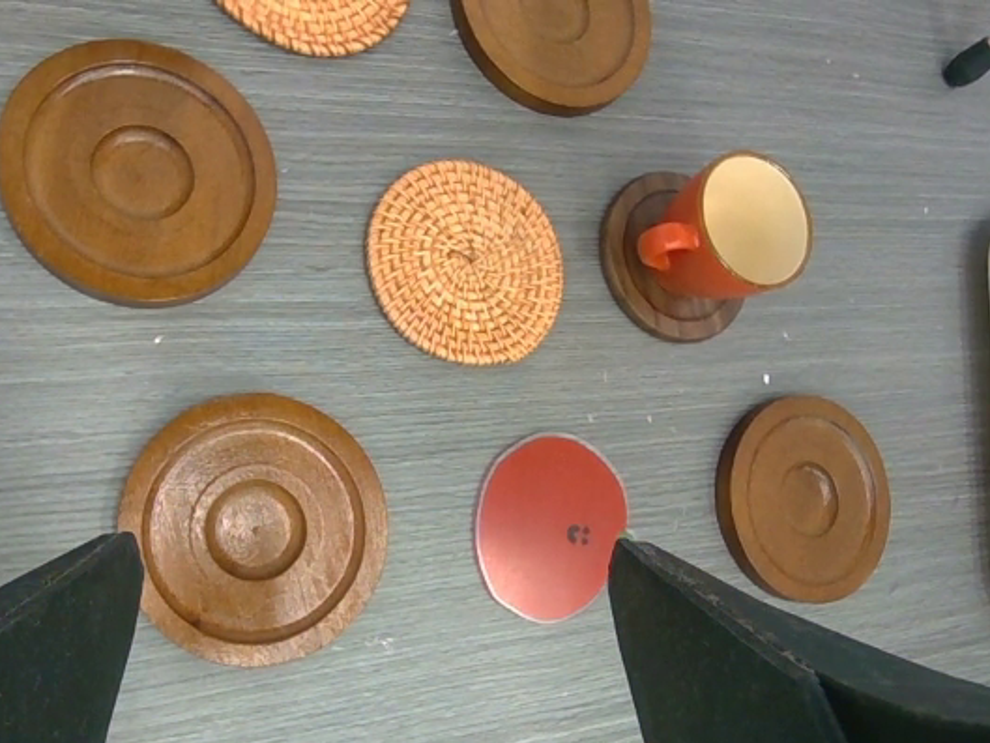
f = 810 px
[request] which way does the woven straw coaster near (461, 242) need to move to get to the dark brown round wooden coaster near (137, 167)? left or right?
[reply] Left.
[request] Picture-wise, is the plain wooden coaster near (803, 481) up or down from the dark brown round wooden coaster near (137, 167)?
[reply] Down.
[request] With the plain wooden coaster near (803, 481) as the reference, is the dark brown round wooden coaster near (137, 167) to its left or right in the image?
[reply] Left.
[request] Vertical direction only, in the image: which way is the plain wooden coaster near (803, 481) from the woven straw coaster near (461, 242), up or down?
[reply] Down.
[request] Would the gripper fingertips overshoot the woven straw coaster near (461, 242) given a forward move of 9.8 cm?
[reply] No.
